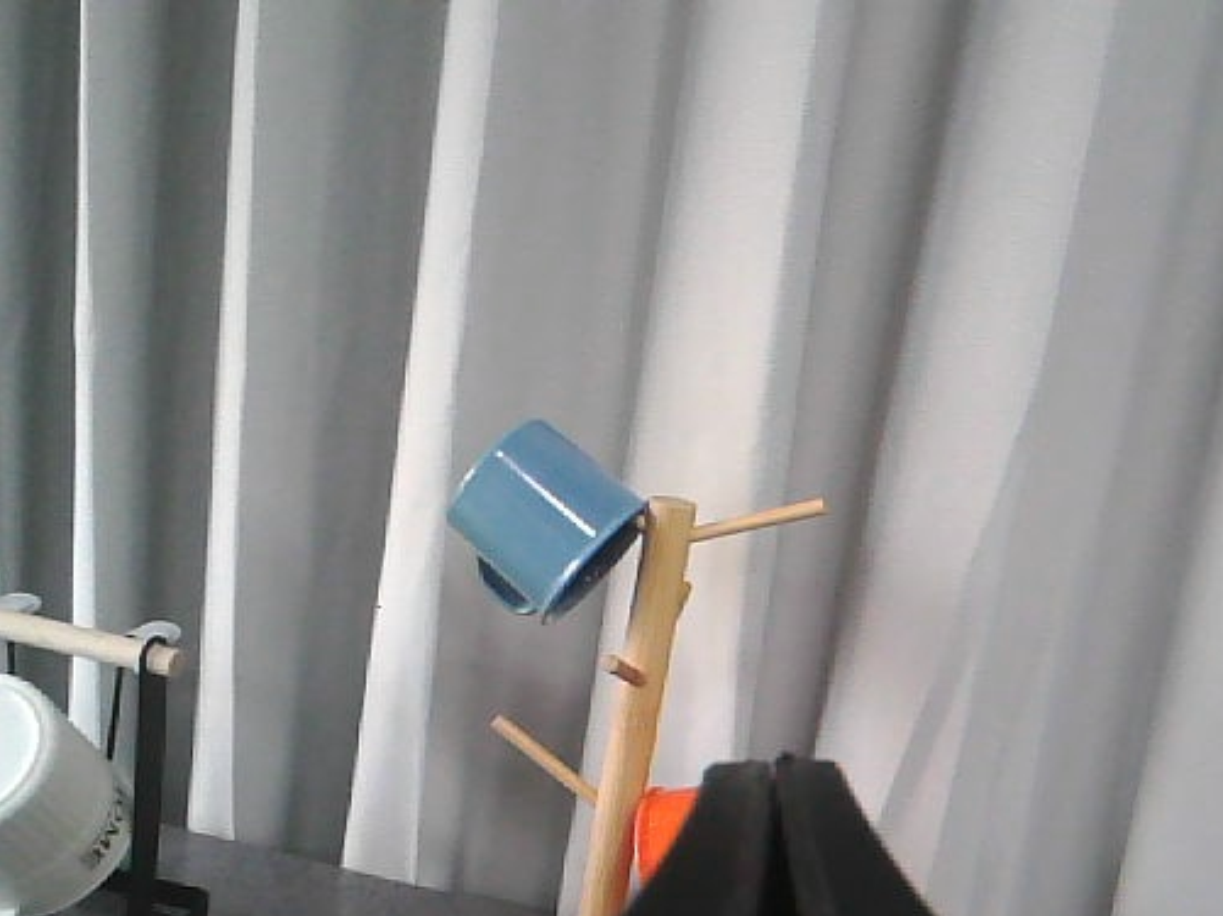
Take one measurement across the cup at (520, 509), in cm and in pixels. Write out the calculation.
Actual size: about 7.5 cm
Endpoints: (472, 471), (602, 574)
Apparent size = sqrt((602 - 472)^2 + (574 - 471)^2) = 166 px
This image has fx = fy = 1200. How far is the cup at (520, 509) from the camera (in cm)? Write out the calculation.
Distance from the camera = focal length * actual size / apparent size = 1200 * 7.5 / 166 = 54.2 cm
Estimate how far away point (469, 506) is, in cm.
54.5
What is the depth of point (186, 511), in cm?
72.5
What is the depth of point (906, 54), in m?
0.610
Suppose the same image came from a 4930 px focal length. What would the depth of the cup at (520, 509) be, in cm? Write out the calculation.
Distance from the camera = focal length * actual size / apparent size = 4930 * 7.5 / 166 = 222.7 cm
